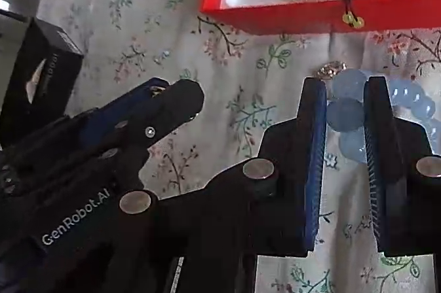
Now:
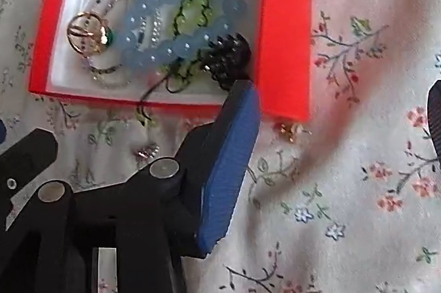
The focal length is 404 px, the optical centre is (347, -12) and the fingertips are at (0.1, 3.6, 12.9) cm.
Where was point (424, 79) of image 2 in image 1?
out of view
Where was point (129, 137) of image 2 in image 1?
[306, 58]
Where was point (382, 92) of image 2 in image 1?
out of view
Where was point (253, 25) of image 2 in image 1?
out of view
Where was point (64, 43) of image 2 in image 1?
out of view
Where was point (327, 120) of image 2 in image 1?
out of view
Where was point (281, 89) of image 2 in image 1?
out of view
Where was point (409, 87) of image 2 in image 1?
out of view
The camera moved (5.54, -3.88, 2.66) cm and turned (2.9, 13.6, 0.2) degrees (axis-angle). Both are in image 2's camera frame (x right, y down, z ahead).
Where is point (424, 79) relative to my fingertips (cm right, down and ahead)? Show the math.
In image 1: out of view, so can't triangulate
Estimated depth ≈ 19.1 cm
Right of the camera = (x - centre x) · depth / focal length = (424 - 347) · 19.1 / 404 = 3.6 cm
Down from the camera = (y - centre y) · depth / focal length = (79 - (-12)) · 19.1 / 404 = 4.3 cm
From the fingertips = (right, down, depth) - fingertips = (3.6, 4.3, 19.1) - (0.1, 3.6, 12.9) = (3.5, 0.7, 6.2) cm
Would closing now pinch that exact spot? no
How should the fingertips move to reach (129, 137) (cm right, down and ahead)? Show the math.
In image 1: (306, 58)
Lens distortion: too large to triangulate
Estimated depth ≈ 22.7 cm
Right of the camera ≈ -14.5 cm
Down from the camera ≈ 9.9 cm
From the fingertips = (right, down, depth) - fingertips = (-14.5, 9.9, 22.7) - (0.1, 3.6, 12.9) = (-14.6, 6.3, 9.8) cm
Would closing now pinch that exact spot? no
